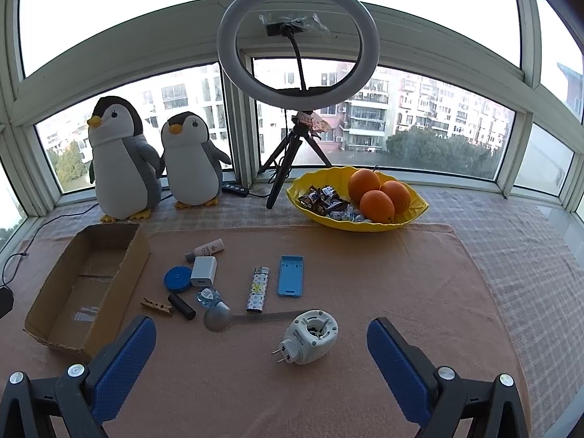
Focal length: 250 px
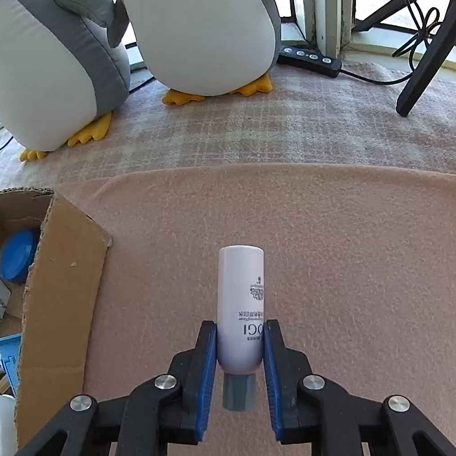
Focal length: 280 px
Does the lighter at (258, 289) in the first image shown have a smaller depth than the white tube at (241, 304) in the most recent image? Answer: no
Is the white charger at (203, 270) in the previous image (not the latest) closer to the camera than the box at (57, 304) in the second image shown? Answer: no
